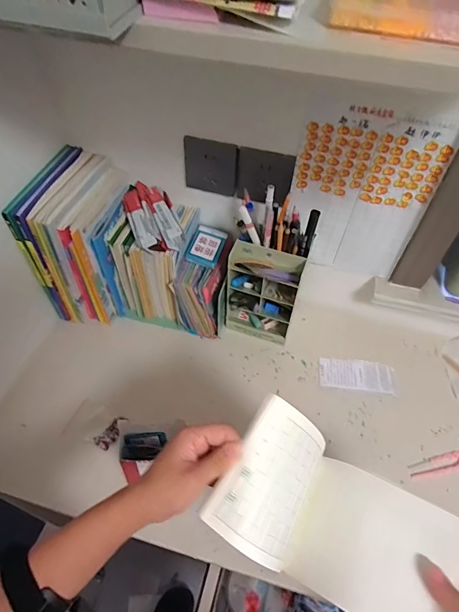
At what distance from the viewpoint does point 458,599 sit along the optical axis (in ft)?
1.15

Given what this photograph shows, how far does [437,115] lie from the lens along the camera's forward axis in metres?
0.50

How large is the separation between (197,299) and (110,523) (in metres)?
0.42

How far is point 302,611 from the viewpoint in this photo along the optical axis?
589 mm

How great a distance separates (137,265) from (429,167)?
465mm

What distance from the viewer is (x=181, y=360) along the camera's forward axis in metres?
0.75

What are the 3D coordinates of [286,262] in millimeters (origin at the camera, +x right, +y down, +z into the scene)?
(92, -70, 644)

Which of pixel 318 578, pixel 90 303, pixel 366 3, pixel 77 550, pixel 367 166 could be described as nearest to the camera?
pixel 366 3

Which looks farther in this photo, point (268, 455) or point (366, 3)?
point (268, 455)

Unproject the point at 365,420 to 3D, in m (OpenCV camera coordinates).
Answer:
(0.233, 0.195, 0.687)

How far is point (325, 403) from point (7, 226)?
58.8cm

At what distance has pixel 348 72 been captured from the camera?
10.63 inches

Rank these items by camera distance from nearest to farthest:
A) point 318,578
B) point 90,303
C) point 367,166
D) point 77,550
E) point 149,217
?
point 77,550 → point 318,578 → point 367,166 → point 149,217 → point 90,303

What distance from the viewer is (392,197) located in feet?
1.98

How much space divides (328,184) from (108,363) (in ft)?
1.63

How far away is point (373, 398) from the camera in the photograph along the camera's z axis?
0.71m

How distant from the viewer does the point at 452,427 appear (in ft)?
2.24

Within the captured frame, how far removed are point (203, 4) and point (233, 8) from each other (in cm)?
2.3

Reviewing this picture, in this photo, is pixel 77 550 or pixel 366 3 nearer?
pixel 366 3

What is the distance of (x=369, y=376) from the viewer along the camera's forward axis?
724mm

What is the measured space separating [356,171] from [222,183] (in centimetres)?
21.2

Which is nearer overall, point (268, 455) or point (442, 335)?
point (268, 455)

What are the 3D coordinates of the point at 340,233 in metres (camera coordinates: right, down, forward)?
(0.187, -0.122, 0.678)
